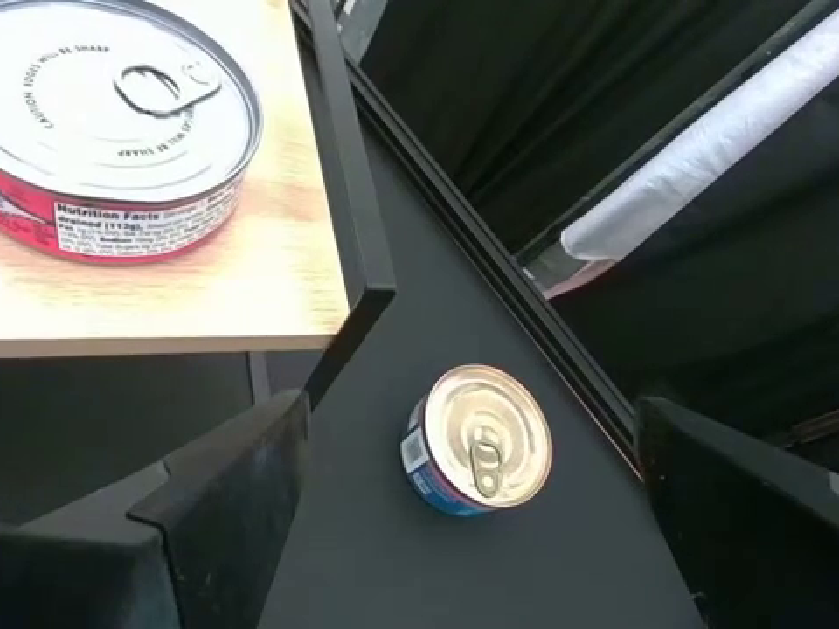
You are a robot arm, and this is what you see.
Query: Before grasping the red-banded tin at (x=90, y=128), does the gripper need to go left? Return a boolean.
Result: True
Query: Say whether I should move up or down, in my camera's view, to point at the red-banded tin at (x=90, y=128).
Result: up
Query: How deep is the red-banded tin at (x=90, y=128) relative to the fingertips, in the gripper's pointing direction? Give it in millimeters. Roughly is fine. Leave out the unit.
Result: 69
